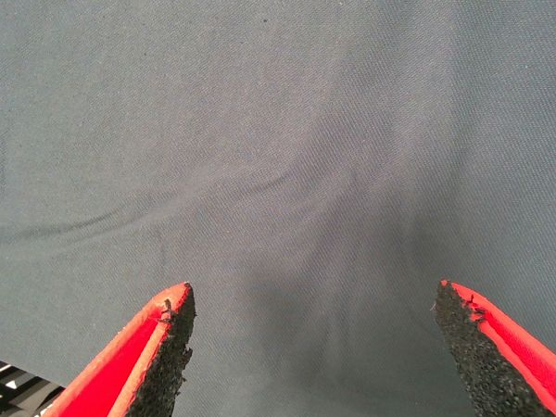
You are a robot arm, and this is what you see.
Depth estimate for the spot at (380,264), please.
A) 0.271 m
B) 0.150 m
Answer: B) 0.150 m
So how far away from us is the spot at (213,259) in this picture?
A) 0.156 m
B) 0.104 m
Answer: A) 0.156 m
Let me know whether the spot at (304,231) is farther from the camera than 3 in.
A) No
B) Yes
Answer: B) Yes
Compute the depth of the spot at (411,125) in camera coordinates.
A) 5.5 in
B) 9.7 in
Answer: A) 5.5 in
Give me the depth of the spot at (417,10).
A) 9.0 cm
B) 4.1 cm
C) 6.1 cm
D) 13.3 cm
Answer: D) 13.3 cm
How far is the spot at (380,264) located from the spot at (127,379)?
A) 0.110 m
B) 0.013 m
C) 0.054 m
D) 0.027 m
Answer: A) 0.110 m
